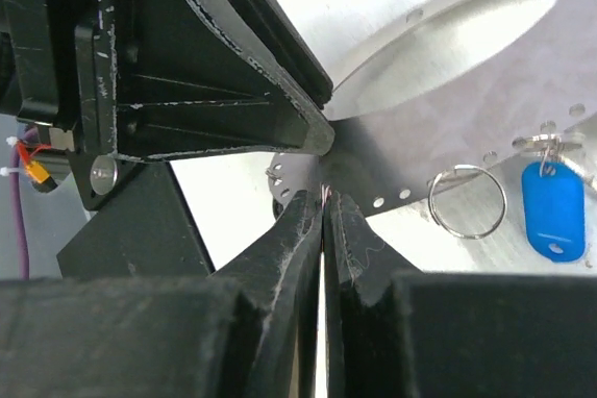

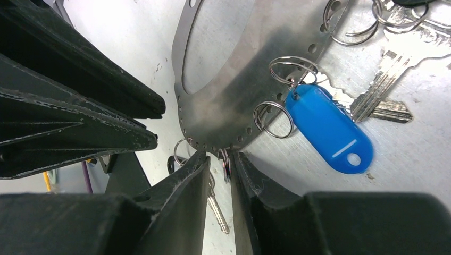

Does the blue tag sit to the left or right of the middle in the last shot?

right

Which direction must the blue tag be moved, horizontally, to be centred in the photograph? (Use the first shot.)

left

